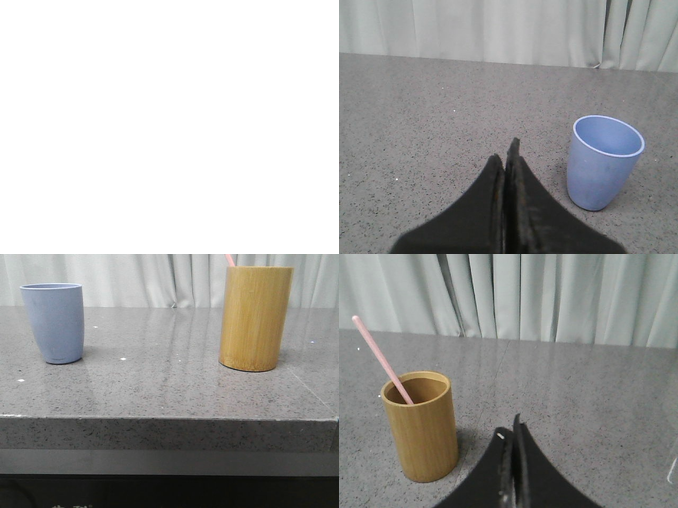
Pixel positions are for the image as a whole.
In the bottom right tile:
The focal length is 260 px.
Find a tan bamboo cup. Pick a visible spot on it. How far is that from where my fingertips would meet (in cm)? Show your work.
Where the fingertips would meet: at (513, 446), depth ≈ 11.7 cm
Tan bamboo cup: at (420, 426), depth ≈ 30.8 cm
Ahead = object depth - fingertip depth = 30.8 - 11.7 = 19.1 cm
Right of the fingertips ≈ -10.4 cm
Down from the fingertips ≈ 2.9 cm
Distance = √(ahead² + right² + down²) = √(19.1² + (-10.4)² + 2.9²) = 21.9 cm
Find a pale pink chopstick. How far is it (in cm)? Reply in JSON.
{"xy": [381, 359], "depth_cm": 32.3}
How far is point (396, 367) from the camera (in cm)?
64.5
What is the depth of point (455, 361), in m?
0.668
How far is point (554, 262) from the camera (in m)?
0.682
